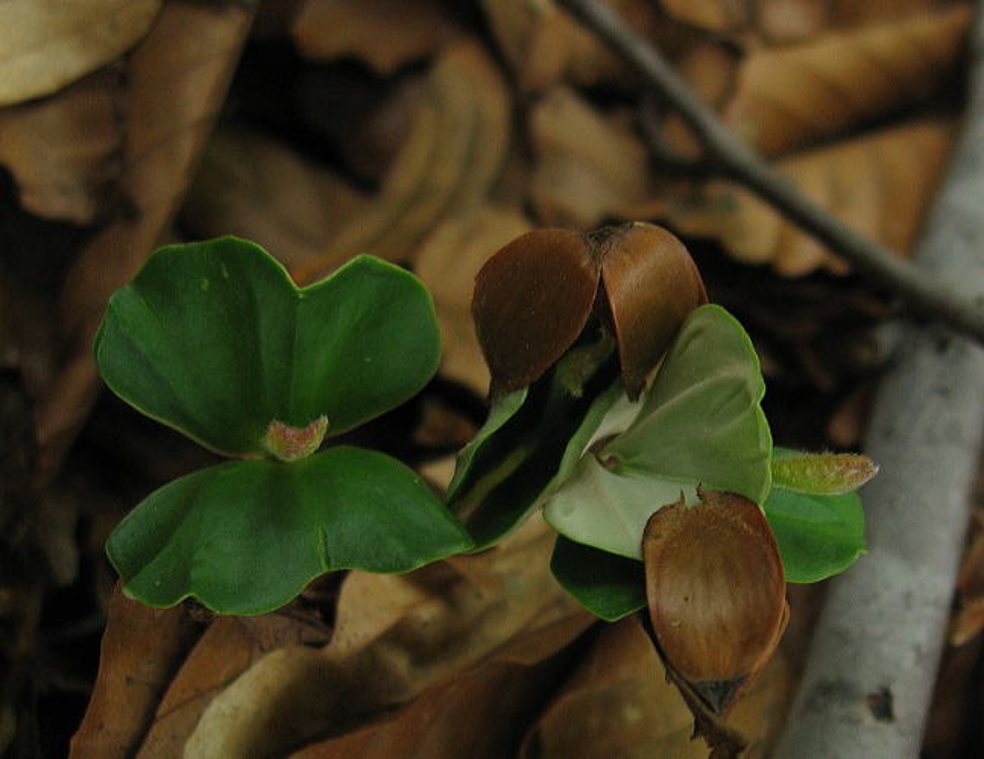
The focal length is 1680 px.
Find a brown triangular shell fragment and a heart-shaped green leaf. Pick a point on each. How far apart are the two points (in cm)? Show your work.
Brown triangular shell fragment: at (714, 592), depth ≈ 12.6 cm
Heart-shaped green leaf: at (280, 529), depth ≈ 13.4 cm
Difference across the image ≈ 3.4 cm
Depth difference = 13.4 - 12.6 = 0.8 cm
Total distance = √(difference across the image² + depth difference²) = √(3.4² + 0.8²) = 3.5 cm
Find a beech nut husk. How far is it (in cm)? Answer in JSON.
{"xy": [582, 289], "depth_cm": 12.9}
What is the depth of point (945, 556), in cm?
17.4
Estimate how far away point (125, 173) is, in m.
0.181
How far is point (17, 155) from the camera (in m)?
0.175
